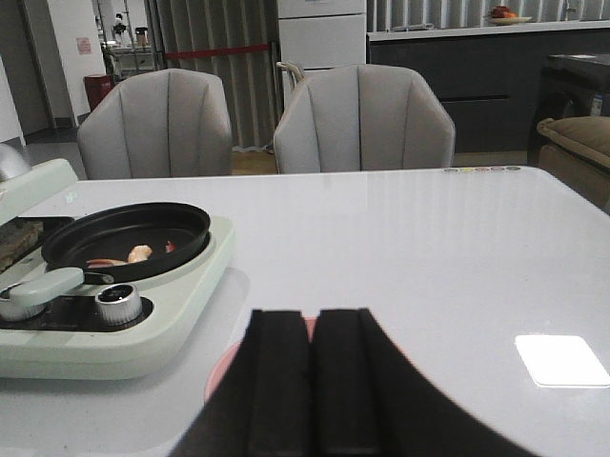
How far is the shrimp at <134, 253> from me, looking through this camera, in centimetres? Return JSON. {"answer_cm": 48.3}
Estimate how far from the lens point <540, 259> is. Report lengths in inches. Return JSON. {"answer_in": 21.5}
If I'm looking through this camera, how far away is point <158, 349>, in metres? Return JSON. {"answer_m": 0.359}
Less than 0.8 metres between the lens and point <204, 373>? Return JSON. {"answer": true}
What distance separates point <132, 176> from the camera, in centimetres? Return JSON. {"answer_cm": 153.0}
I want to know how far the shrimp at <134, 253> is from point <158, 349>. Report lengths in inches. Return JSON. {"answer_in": 6.1}
